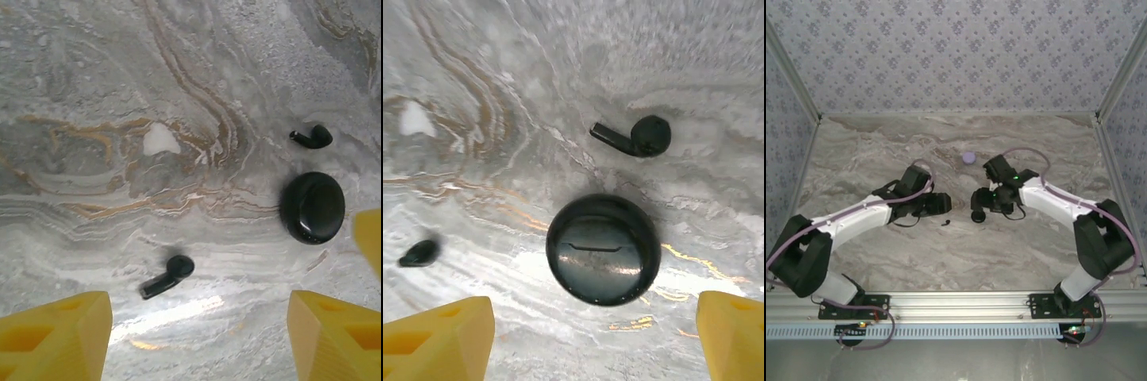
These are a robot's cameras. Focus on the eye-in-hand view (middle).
Prompt: How far off are the gripper fingertips from the round black charging case @ 604,248 in mm? Digits only.
Response: 33

